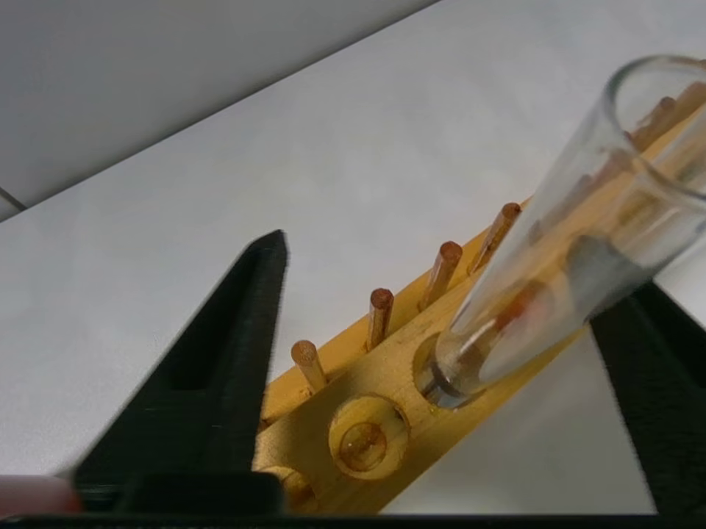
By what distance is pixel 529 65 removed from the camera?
301 mm

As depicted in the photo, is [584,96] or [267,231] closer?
[267,231]

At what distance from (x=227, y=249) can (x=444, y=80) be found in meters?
0.171

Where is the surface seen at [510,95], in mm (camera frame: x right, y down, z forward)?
(100, -106, 290)

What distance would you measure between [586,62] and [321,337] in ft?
0.818

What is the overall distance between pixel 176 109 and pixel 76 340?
5.29 inches

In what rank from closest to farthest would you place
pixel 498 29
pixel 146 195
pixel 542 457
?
pixel 542 457 < pixel 146 195 < pixel 498 29

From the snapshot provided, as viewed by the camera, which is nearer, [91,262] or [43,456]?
[43,456]

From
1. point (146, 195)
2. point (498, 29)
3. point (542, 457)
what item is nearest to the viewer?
point (542, 457)

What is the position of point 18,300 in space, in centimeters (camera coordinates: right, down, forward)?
(-16.3, 1.8, 24.4)

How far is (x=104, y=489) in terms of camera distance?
2.44 inches

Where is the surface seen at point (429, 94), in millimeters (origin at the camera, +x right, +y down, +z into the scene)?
(48, -106, 293)

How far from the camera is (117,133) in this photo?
0.265m

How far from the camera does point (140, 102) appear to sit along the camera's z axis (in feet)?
0.846

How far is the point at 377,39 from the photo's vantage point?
31.5 centimetres

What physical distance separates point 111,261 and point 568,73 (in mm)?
294

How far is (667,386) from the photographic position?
0.077 meters

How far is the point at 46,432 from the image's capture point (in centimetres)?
21.7

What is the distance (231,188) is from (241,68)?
7.3cm

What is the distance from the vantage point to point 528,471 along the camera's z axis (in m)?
0.199

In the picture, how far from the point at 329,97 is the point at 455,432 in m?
0.227

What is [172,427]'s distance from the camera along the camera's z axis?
6.9 centimetres

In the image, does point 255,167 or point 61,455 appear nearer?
point 61,455
